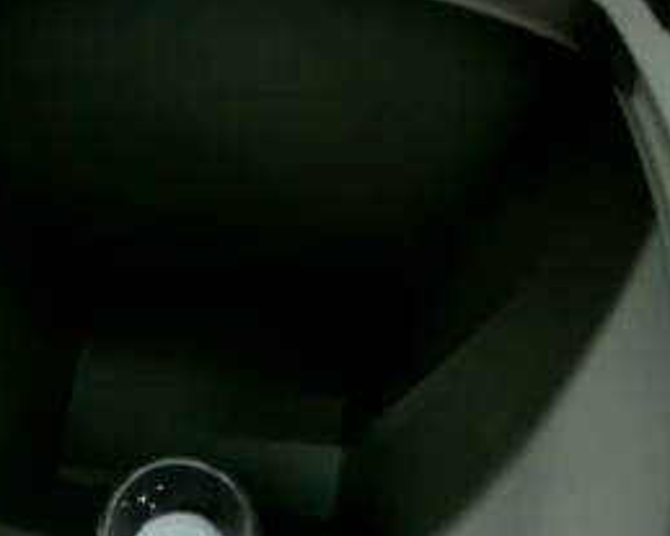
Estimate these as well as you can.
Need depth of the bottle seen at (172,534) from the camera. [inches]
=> 3.2 in.
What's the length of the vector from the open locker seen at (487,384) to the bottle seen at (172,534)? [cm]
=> About 18.2 cm.
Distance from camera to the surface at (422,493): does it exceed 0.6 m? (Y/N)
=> N
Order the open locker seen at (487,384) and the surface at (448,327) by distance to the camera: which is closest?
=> The open locker seen at (487,384) is in front.
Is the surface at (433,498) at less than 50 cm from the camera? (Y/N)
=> Y
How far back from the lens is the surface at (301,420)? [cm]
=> Roughly 41.9 cm from the viewpoint.
